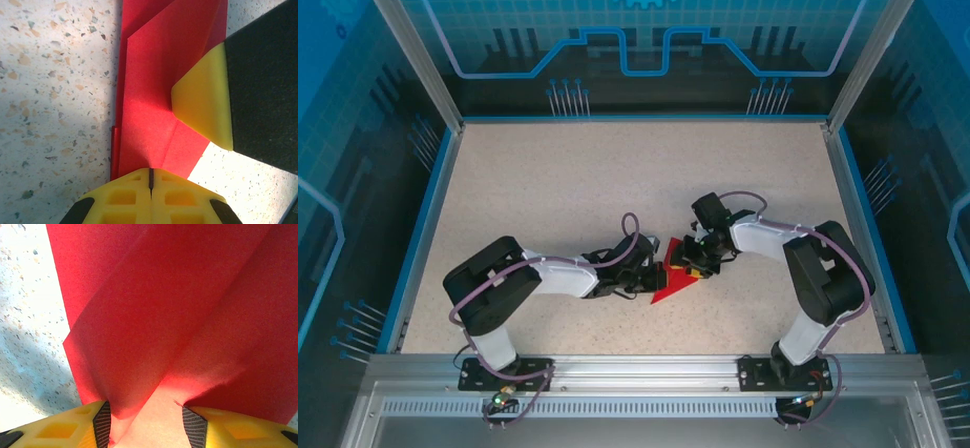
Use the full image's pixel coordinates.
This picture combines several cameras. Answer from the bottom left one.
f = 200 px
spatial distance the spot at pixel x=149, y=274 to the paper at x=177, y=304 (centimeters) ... 1.4
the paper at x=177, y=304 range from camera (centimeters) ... 6.5
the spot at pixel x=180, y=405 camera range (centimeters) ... 8.8
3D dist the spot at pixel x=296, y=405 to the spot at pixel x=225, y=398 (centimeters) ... 2.2
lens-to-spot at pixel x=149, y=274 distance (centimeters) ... 6.5
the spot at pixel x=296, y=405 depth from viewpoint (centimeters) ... 6.4
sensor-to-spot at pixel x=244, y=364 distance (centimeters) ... 6.5
